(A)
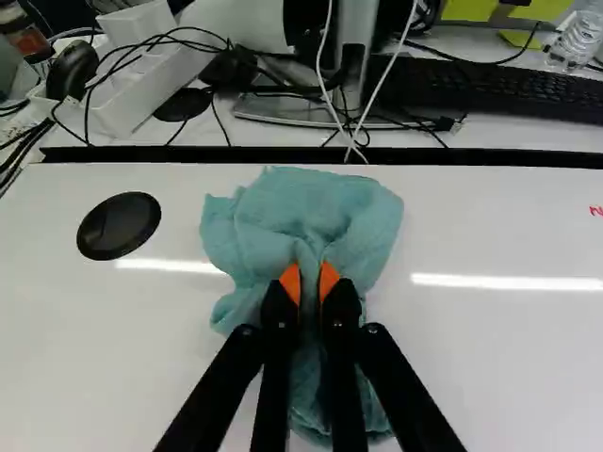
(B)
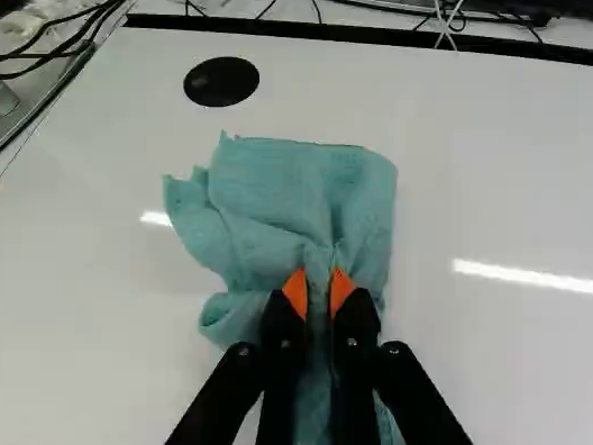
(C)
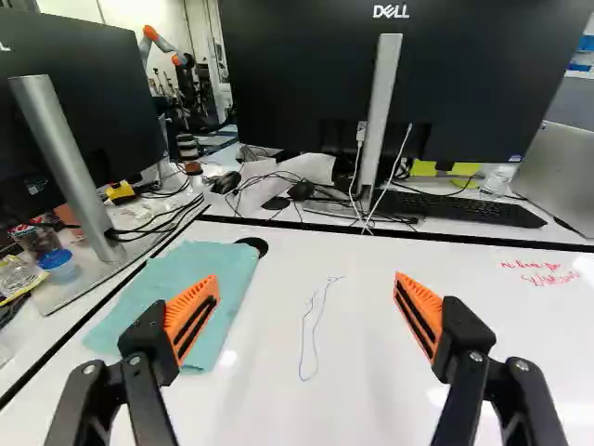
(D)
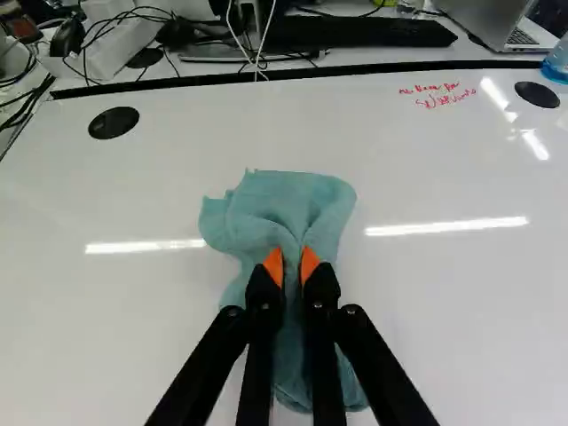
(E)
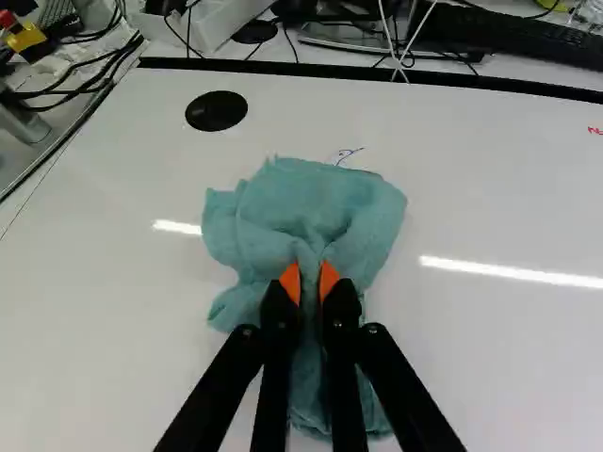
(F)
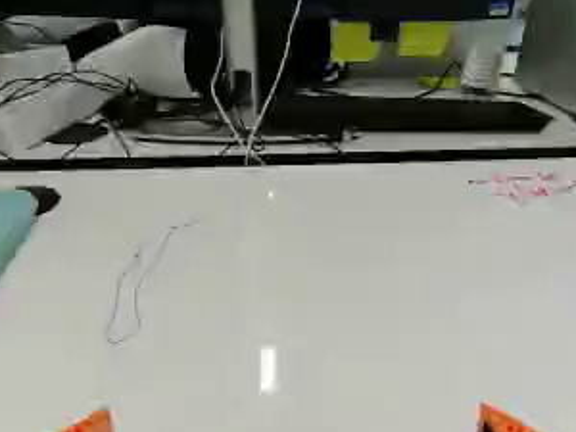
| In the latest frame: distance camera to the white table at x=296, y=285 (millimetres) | 403 |
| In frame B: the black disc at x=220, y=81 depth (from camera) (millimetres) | 334 |
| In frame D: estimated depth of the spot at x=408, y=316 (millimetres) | 224 |
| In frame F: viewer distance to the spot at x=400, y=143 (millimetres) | 704 |
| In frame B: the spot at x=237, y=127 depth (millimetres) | 300 |
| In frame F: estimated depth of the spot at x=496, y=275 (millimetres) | 415 |
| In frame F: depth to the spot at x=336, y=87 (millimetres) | 975 |
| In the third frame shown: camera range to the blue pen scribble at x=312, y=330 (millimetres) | 335 |
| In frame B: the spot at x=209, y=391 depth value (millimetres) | 104 |
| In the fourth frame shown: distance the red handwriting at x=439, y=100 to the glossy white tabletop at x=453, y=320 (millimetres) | 393 |
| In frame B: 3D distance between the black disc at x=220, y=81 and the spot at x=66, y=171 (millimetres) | 188 |
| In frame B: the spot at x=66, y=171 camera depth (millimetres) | 288 |
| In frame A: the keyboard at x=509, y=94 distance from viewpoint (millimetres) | 307 |
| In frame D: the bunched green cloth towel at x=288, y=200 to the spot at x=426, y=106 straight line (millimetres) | 358 |
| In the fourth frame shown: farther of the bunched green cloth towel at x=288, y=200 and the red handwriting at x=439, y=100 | red handwriting |
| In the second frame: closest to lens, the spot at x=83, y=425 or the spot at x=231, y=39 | spot at x=83, y=425 |
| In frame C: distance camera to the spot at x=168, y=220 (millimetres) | 646 |
